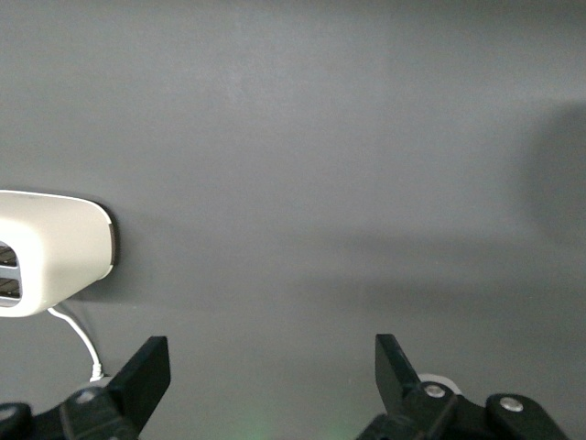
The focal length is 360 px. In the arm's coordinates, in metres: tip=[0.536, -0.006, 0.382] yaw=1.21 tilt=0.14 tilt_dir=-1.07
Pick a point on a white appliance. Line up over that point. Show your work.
White appliance: at (50, 252)
Spot straight below the gripper: (312, 215)
Error right in the picture ≈ -0.313 m
Error up in the picture ≈ -0.019 m
Picture right, in the arm's axes = (cos(yaw), sin(yaw)) = (cos(1.21), sin(1.21)) = (0.353, 0.936)
Picture up, in the arm's axes = (-sin(yaw), cos(yaw)) = (-0.936, 0.353)
Move = error right × picture right + error up × picture up = -0.313 × (0.353, 0.936) + (-0.019) × (-0.936, 0.353) = (-0.093, -0.300) m
New position = tip + move = (0.536, -0.006) + (-0.093, -0.300) = (0.443, -0.306) m
Distance to move = √((-0.093)² + (-0.300)²) = 0.314 m
Already lined up (within 0.02 m)? 0.314 ≥ 0.02, so no
